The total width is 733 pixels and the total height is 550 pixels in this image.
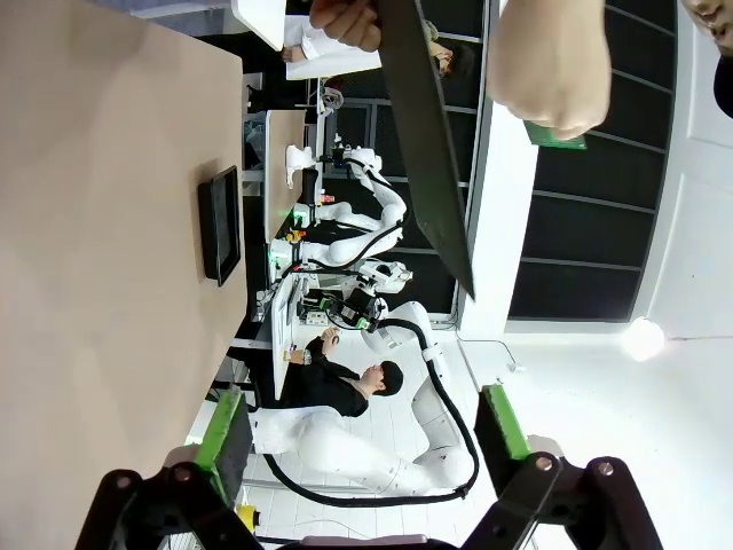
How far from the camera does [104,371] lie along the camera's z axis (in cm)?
35.7

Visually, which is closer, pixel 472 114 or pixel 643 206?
pixel 472 114

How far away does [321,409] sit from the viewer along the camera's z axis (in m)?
0.970

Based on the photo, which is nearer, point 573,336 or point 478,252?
point 478,252

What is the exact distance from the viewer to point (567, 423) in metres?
3.838

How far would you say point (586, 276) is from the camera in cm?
535.3

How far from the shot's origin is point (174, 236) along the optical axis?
53.8 centimetres

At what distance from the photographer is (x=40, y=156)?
0.784 feet

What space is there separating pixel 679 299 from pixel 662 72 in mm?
3088

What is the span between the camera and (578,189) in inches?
189.48

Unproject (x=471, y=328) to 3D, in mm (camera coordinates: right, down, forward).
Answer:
(1402, 625, 5389)

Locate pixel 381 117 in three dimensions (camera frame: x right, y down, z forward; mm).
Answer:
(180, -1842, 4429)

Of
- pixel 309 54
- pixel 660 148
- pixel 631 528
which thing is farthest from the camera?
pixel 660 148

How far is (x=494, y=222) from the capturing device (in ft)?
15.704

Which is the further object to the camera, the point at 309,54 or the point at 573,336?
the point at 573,336

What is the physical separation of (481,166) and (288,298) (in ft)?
10.552

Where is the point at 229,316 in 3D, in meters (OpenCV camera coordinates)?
(-0.284, 0.074, 0.834)

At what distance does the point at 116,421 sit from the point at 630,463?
439.4 centimetres

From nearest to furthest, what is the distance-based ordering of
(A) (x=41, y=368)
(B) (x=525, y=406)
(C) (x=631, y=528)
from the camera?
(C) (x=631, y=528), (A) (x=41, y=368), (B) (x=525, y=406)

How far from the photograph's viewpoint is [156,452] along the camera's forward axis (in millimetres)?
470

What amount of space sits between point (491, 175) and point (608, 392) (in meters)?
2.944

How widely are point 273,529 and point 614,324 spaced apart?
5.526 metres

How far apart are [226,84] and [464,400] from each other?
13.515 feet
